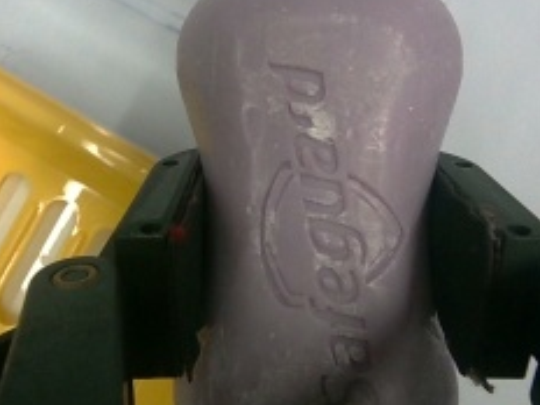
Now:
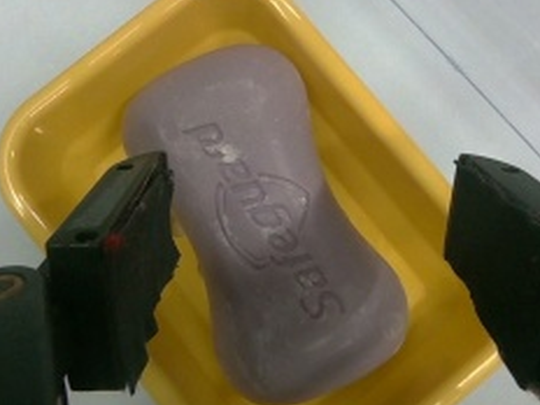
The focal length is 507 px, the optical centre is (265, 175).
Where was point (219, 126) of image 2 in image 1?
moved
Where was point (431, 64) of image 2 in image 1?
[157, 36]
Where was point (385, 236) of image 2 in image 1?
hidden
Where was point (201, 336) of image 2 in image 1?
hidden
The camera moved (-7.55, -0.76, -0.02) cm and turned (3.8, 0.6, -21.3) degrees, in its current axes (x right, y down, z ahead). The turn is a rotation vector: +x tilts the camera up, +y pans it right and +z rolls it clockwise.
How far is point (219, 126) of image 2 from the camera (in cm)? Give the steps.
Match in image 1: it moved, so can't triangulate
Estimated depth ≈ 11.9 cm
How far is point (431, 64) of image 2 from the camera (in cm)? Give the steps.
Match in image 1: (157, 36)
Lens distortion: small
Without the rotation = (157, 36) rotated by (-3.8, -0.6, 21.3) degrees = (204, 41)
Shift in x = 204 - 431 = -227 px
Pixels from centre = 204 - 265 = -61 px
Depth = (focal length * move right - pixels from centre * move ahead) / shift = (507 * (-7.55) - (-61) * (-0.02)) / (-227) = (-3827.85 - 1.22) / (-227) = -3829.07 / (-227) = 16.9 cm
